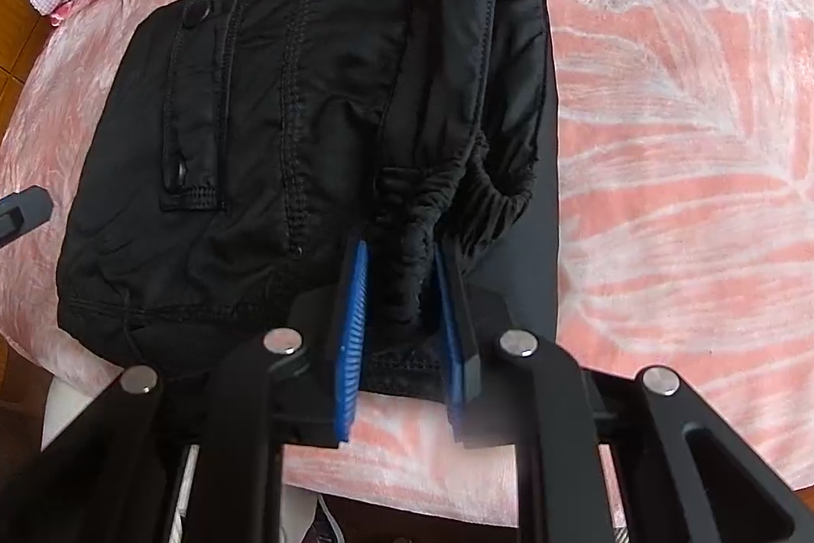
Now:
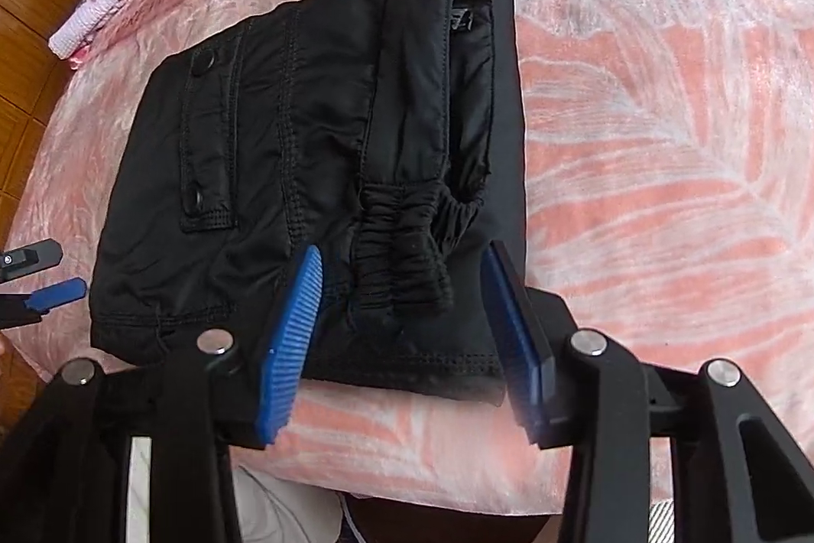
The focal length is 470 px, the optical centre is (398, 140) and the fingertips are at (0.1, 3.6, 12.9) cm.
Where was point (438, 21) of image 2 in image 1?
out of view
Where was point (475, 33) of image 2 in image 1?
[524, 2]
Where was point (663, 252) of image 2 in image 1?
[707, 251]
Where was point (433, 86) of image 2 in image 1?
[471, 41]
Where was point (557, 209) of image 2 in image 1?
[591, 196]
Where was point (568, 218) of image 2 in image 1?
[603, 206]
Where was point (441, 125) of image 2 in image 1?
[475, 89]
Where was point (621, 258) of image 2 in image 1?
[663, 254]
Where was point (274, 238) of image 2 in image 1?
[269, 228]
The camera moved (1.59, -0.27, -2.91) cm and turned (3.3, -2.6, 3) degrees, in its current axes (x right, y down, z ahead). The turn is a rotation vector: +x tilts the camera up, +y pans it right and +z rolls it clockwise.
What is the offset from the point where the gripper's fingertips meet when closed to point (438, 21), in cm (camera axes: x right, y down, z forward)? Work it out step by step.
Same point in image 1: out of view, so can't triangulate
Estimated depth ≈ 18.7 cm
Right of the camera ≈ 1.6 cm
Down from the camera ≈ -4.9 cm
Offset = (right, down, depth) - fingertips = (1.6, -4.9, 18.7) - (0.1, 3.6, 12.9) = (1.5, -8.5, 5.8) cm
Between the fingers? no
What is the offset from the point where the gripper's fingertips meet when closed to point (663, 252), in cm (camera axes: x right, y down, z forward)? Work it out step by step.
Same point in image 1: (707, 251)
Lens distortion: too large to triangulate
Estimated depth ≈ 16.2 cm
Right of the camera ≈ 10.5 cm
Down from the camera ≈ 4.5 cm
Offset = (right, down, depth) - fingertips = (10.5, 4.5, 16.2) - (0.1, 3.6, 12.9) = (10.4, 0.9, 3.3) cm
Between the fingers? no
